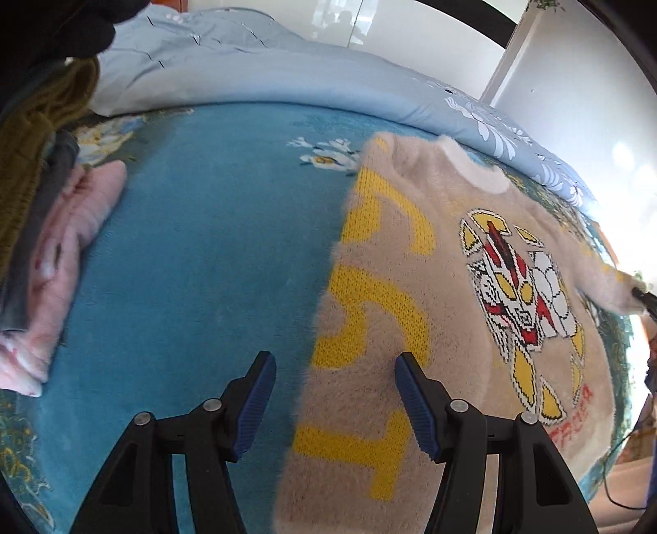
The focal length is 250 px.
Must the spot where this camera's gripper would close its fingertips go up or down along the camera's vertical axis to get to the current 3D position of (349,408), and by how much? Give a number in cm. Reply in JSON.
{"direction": "down", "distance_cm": 2.7}

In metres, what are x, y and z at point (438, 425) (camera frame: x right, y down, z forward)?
(0.035, 0.045, 0.068)

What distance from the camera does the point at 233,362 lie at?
0.137 metres

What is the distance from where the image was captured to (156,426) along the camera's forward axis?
2.40 inches

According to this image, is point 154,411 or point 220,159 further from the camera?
point 220,159

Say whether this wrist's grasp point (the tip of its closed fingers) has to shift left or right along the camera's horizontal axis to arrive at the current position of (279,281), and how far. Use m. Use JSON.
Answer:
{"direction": "left", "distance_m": 0.037}

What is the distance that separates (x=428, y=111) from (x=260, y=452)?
1.784 feet

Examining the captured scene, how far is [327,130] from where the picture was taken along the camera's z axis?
316mm

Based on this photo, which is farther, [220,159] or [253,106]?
[253,106]

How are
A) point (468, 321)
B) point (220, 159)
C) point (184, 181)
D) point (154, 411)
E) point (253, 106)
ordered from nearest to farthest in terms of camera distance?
1. point (154, 411)
2. point (468, 321)
3. point (184, 181)
4. point (220, 159)
5. point (253, 106)

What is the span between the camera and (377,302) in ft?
0.466

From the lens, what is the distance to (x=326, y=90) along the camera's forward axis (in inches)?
13.15

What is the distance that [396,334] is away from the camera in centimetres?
13.7

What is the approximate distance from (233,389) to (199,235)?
141 mm

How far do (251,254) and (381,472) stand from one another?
0.167 metres

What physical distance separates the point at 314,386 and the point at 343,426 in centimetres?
2.6

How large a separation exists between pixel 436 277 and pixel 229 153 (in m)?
0.254

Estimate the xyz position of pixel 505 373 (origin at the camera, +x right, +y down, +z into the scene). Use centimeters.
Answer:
(13.3, 6.5, 15.2)

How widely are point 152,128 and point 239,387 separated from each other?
0.411 m

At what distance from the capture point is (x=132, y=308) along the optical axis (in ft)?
0.439

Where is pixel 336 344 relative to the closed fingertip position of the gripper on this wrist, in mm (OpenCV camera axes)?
(3, -5, 2)

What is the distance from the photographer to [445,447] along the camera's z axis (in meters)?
0.061

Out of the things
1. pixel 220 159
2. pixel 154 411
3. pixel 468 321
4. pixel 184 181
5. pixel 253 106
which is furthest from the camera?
pixel 253 106

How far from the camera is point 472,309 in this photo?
0.166 metres

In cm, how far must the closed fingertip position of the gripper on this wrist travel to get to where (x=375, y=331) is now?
2.8

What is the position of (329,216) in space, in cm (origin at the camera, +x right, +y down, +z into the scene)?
(-0.3, -6.4, 21.8)
